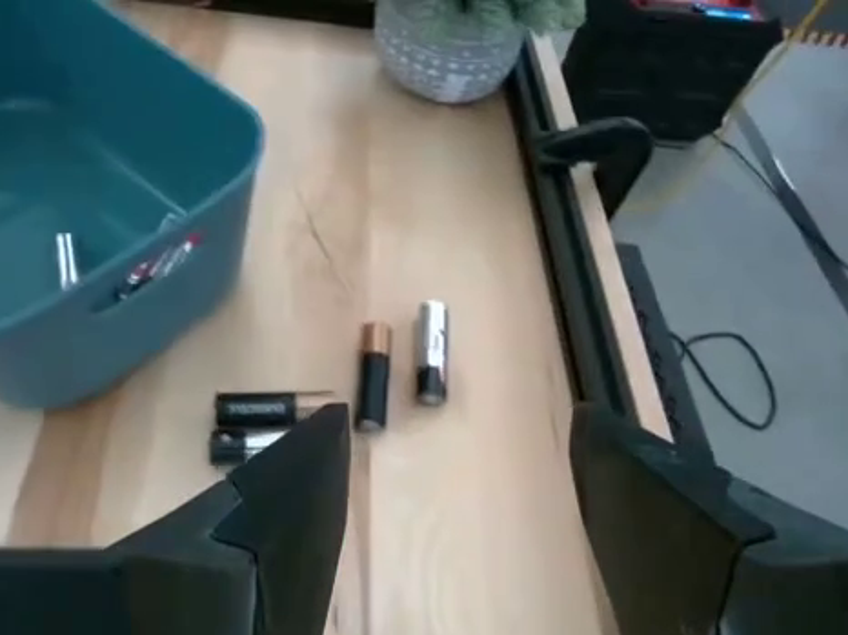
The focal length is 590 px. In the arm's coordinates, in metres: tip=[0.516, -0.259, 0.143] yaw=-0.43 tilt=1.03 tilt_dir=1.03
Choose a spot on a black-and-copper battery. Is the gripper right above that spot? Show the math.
Black-and-copper battery: at (375, 330)
Where the gripper would land: (366, 601)
Offset right in the picture ≈ -0.003 m
Offset up in the picture ≈ 0.111 m
Picture right, in the arm's axes = (cos(yaw), sin(yaw)) = (cos(-0.43), sin(-0.43)) = (0.909, -0.417)
Picture up, in the arm's axes = (-sin(yaw), cos(yaw)) = (0.417, 0.909)
Move = offset right * picture right + offset up * picture up = -0.003 * (0.909, -0.417) + 0.111 * (0.417, 0.909) = (0.044, 0.102) m
Goal = tip + move = (0.516, -0.259) + (0.044, 0.102) = (0.560, -0.157) m
Length of the move = sqrt(0.044^2 + 0.102^2) = 0.111 m
Lined up (within 0.02 m)? 0.111 >= 0.02, so no
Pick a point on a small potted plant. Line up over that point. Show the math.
Small potted plant: at (448, 39)
Where the gripper would land: (366, 601)
Offset right in the picture ≈ 0.024 m
Offset up in the picture ≈ 0.274 m
Picture right, in the arm's axes = (cos(yaw), sin(yaw)) = (cos(-0.43), sin(-0.43)) = (0.909, -0.417)
Picture up, in the arm's axes = (-sin(yaw), cos(yaw)) = (0.417, 0.909)
Move = offset right * picture right + offset up * picture up = 0.024 * (0.909, -0.417) + 0.274 * (0.417, 0.909) = (0.136, 0.239) m
Goal = tip + move = (0.516, -0.259) + (0.136, 0.239) = (0.652, -0.020) m
Length of the move = sqrt(0.136^2 + 0.239^2) = 0.275 m
Lined up already (within 0.02 m)? 0.275 >= 0.02, so no
